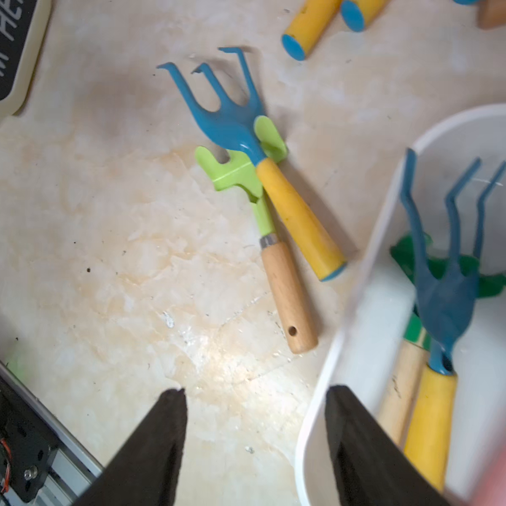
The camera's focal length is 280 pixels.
Q1. With the white storage box seen at (374, 247) as the goal, is the required motion of the blue rake seen at (230, 118) to the left or to the right in the image?
A1. Right

Q2. With the blue rake seen at (230, 118) as the goal, is the required motion of the yellow handle seen at (431, 422) to the left or to the right in the image?
A2. Left

Q3. Should the white storage box seen at (374, 247) go down or up in the frame in order to reach the blue rake seen at (230, 118)?
A3. Up

Q4. The white storage box seen at (374, 247) is the goal: which vertical direction on screen gets the yellow handle seen at (431, 422) there?
A4. Up

Q5. Which way, closer to the camera or farther from it, must the white storage box seen at (374, 247) be carried to arrive at the blue rake seen at (230, 118)?
A5. Farther

